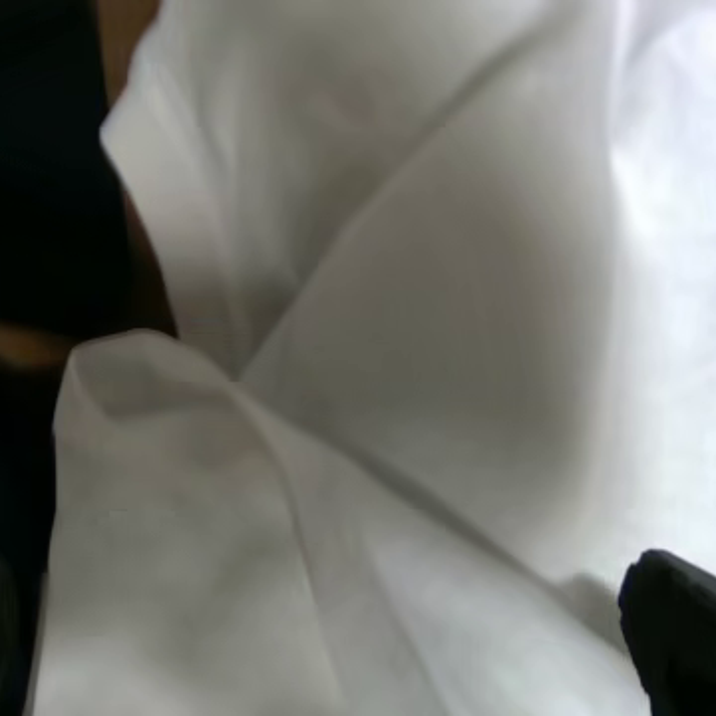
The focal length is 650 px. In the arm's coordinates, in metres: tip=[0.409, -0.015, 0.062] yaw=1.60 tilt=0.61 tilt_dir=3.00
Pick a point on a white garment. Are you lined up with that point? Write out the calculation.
White garment: pixel (545, 225)
Spot straight below the gripper: (288, 532)
Offset right in the picture ≈ 0.071 m
Offset up in the picture ≈ 0.084 m
Picture right, in the arm's axes = (cos(yaw), sin(yaw)) = (cos(1.60), sin(1.60)) = (-0.029, 1.000)
Picture up, in the arm's axes = (-sin(yaw), cos(yaw)) = (-1.000, -0.029)
Move = offset right · picture right + offset up · picture up = 0.071 · (-0.029, 1.000) + 0.084 · (-1.000, -0.029) = (-0.086, 0.069) m
Goal = tip + move = (0.409, -0.015) + (-0.086, 0.069) = (0.323, 0.054) m
Length of the move = √((-0.086)² + 0.069²) = 0.110 m
Lined up (within 0.02 m)? 0.110 ≥ 0.02, so no
